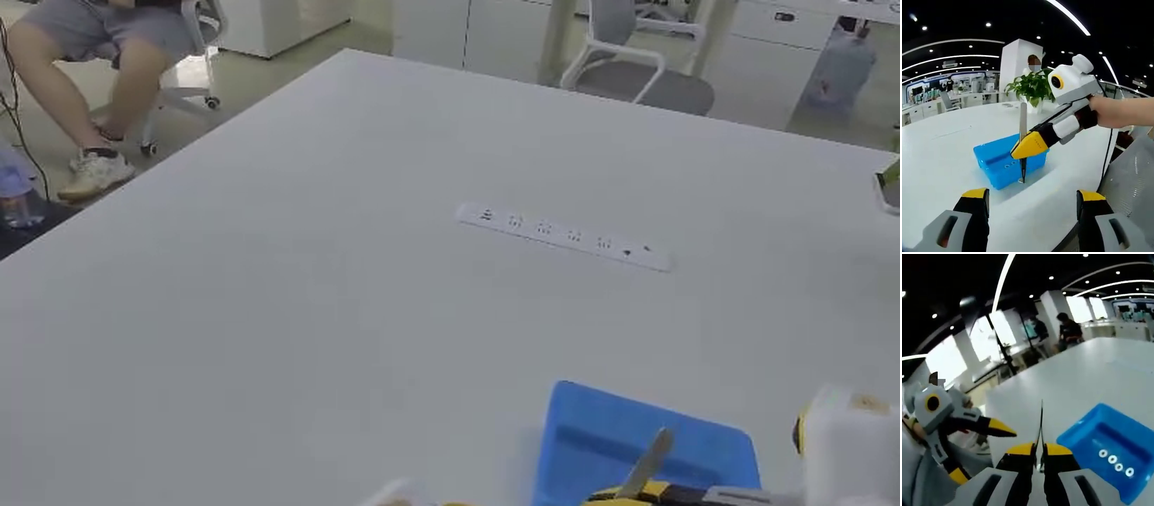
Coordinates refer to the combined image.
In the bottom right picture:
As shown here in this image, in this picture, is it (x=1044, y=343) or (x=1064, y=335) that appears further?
(x=1044, y=343)

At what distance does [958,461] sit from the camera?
6.49 inches

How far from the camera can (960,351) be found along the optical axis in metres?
3.69

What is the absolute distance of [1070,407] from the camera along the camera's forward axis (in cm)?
29.3

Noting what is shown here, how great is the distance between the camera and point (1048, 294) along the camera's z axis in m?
2.98

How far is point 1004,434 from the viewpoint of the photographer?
0.16 m

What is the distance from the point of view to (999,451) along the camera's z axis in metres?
0.24

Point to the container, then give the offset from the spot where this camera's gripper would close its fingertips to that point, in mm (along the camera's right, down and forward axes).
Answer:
[1113,448], offset (141, 54, 10)

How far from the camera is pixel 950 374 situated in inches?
146.43

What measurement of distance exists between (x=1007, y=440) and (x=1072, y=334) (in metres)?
2.13

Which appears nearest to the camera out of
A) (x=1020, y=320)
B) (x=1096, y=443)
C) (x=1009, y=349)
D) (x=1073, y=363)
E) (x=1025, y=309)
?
(x=1096, y=443)

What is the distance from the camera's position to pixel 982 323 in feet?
11.88

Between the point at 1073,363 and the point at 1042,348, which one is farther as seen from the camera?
the point at 1042,348

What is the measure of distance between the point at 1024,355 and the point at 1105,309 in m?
5.41

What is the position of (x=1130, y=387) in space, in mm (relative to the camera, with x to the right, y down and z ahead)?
(315, 14, 234)

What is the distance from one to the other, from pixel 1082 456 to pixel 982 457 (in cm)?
23.8

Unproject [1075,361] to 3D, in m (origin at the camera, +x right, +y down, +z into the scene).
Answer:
(0.260, -0.108, 0.577)

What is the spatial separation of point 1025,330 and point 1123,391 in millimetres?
1835
